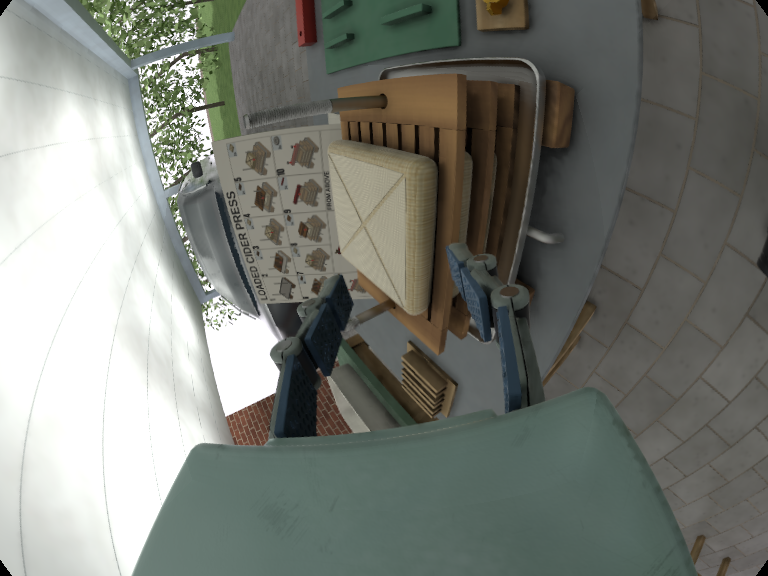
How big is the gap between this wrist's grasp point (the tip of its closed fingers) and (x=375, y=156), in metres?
0.116

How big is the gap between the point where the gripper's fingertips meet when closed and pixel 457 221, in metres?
0.083

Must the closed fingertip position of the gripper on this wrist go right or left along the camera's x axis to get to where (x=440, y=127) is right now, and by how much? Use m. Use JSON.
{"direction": "right", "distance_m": 0.031}

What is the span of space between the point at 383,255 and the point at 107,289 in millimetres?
3136

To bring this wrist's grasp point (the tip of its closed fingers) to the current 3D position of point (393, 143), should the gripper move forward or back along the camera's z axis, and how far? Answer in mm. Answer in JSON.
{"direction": "forward", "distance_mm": 54}

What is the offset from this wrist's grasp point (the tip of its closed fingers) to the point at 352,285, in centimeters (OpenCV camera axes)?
(-8.4, -0.7, 50.5)

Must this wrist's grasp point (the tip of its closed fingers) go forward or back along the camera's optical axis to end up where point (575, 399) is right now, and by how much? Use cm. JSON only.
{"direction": "back", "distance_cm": 13.2}

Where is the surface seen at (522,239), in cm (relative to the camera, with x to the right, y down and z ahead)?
(13.1, -4.6, 24.5)

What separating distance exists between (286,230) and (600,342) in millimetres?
1191

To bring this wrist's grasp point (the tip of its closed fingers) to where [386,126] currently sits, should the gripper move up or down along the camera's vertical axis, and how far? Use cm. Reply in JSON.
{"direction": "up", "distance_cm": 14.2}

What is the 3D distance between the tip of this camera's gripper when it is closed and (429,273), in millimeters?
82

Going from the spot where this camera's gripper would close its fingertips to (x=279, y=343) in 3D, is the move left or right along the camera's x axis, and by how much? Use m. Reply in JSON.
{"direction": "left", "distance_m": 0.057}

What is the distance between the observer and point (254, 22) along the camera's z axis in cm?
248.3

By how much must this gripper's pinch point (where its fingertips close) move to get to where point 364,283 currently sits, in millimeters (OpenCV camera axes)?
(-36, -7, 229)

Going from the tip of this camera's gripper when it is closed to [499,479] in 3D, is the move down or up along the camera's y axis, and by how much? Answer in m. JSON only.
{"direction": "down", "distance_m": 0.026}

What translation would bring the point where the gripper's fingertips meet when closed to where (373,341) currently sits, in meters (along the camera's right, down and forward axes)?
(-0.041, 0.166, 0.701)

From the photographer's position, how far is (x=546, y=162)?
234 millimetres

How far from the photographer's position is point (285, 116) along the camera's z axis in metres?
0.171

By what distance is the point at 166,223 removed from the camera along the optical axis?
5277 millimetres

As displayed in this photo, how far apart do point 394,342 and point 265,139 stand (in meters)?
0.564
